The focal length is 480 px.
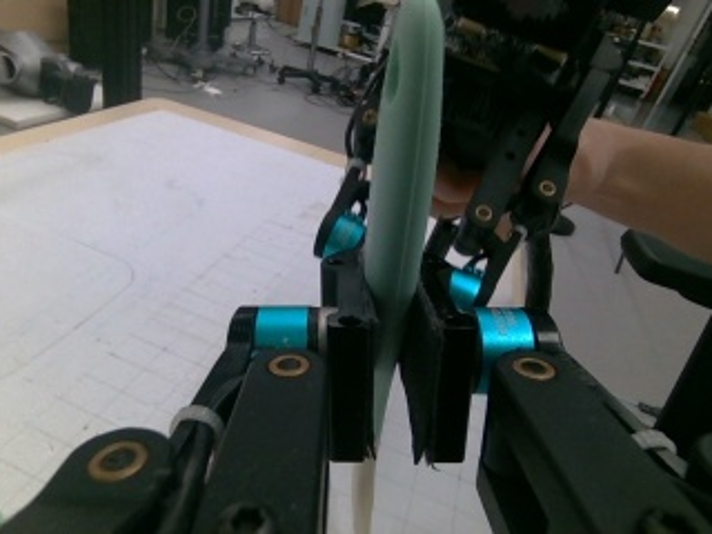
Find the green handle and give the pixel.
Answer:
[408,167]

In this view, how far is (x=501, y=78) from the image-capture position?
0.161 meters

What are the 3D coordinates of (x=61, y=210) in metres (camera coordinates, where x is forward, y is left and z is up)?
(0.396, 0.250, 0.048)

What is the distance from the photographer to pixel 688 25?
15.268ft

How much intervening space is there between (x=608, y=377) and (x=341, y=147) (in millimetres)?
1746

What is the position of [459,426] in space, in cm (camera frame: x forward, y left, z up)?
(8.4, -1.8, -2.7)

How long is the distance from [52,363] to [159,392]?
63 mm

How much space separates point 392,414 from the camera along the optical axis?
0.975 ft

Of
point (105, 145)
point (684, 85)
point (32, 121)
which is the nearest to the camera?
point (105, 145)

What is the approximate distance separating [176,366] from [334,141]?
2.568 m

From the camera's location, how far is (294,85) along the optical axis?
11.794 feet

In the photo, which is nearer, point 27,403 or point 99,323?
point 27,403

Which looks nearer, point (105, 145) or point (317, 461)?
point (317, 461)

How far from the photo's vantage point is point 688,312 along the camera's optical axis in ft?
6.571

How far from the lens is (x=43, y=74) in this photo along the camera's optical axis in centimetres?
211.4

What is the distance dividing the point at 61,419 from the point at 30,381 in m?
0.034

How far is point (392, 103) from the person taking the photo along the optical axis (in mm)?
80

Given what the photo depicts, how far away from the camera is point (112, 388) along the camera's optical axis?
0.262 m
